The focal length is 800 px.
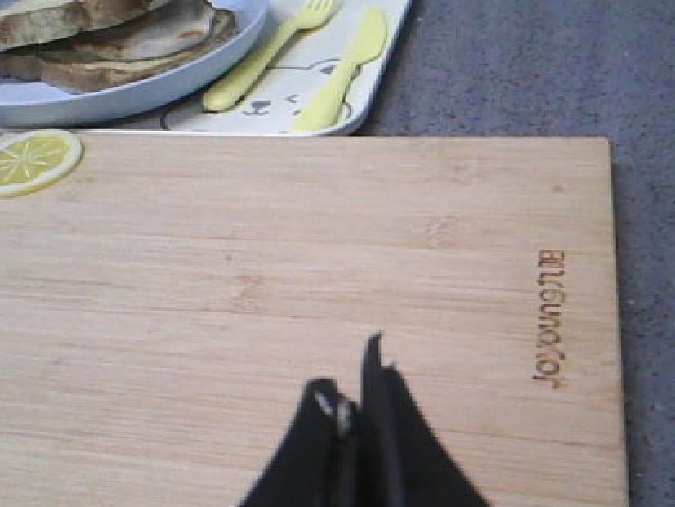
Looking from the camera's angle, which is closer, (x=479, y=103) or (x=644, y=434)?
(x=644, y=434)

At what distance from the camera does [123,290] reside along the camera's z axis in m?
0.337

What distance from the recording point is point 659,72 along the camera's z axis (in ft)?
1.471

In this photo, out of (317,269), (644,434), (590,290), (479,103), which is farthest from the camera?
(479,103)

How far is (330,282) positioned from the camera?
323 millimetres

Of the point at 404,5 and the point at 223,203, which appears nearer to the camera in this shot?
the point at 223,203

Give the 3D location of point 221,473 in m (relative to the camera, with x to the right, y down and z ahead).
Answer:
(-0.037, 0.070, 0.262)

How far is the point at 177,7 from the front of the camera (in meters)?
0.491

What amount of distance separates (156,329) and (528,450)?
0.486 ft

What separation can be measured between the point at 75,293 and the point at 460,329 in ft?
0.531

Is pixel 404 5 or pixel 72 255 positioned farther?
pixel 404 5

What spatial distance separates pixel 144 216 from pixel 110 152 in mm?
69

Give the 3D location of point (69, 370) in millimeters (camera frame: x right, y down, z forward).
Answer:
(-101, 44, 306)

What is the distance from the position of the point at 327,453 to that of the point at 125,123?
418 millimetres

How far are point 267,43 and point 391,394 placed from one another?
44.8cm

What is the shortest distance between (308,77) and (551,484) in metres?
0.317

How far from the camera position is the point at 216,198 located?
380 mm

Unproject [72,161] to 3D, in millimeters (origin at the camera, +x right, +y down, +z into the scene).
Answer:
(-138, -48, 418)

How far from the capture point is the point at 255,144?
0.413 m

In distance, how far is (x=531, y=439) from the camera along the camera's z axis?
0.254m

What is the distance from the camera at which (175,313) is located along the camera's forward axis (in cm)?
32.2

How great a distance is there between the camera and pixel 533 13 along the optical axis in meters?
0.529

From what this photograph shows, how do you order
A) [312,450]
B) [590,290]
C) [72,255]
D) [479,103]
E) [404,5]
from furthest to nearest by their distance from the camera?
1. [404,5]
2. [479,103]
3. [72,255]
4. [590,290]
5. [312,450]
